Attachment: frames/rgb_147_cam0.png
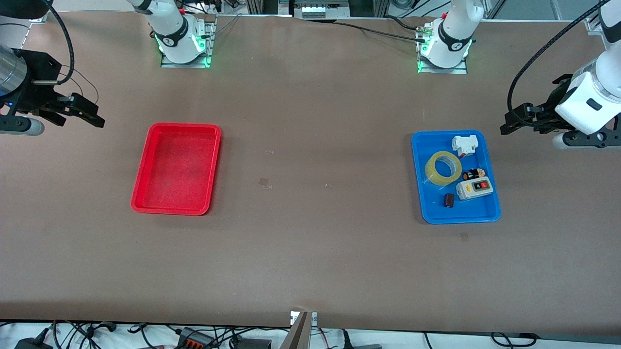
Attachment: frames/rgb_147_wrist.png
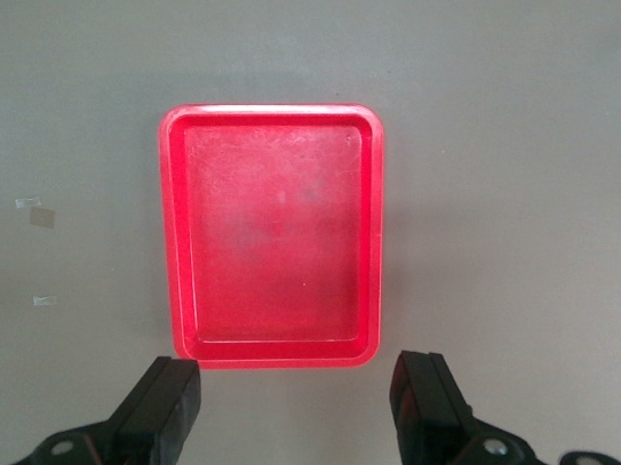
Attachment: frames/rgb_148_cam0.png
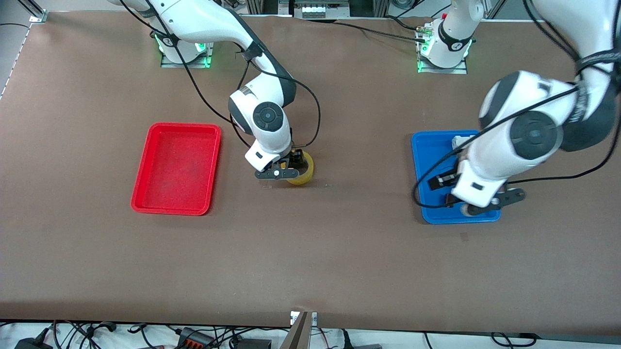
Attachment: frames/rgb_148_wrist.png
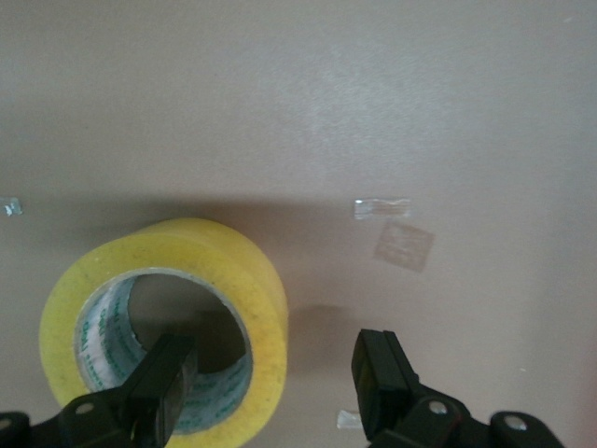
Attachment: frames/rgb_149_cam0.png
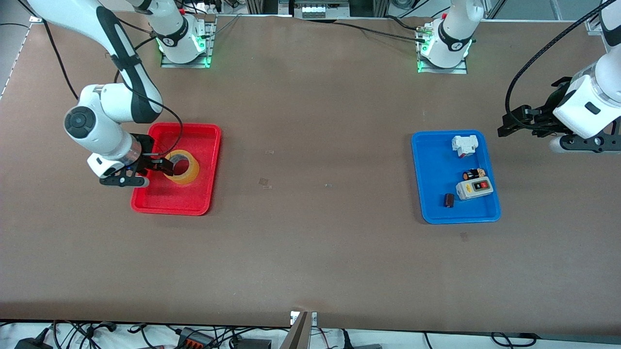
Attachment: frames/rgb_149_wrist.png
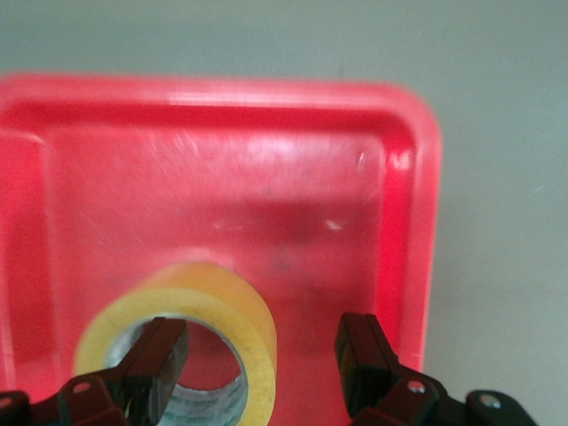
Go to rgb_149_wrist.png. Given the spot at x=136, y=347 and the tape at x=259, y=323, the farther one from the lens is the tape at x=259, y=323.
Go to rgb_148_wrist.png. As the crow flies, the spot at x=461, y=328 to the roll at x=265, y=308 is 12 centimeters.
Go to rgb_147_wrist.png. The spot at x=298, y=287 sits 59 centimeters from the camera.
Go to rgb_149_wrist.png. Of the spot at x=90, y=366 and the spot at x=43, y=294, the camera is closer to the spot at x=90, y=366.
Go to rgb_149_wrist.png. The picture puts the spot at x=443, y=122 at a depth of 22 centimeters.
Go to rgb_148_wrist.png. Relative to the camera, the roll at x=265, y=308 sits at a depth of 15 centimeters.
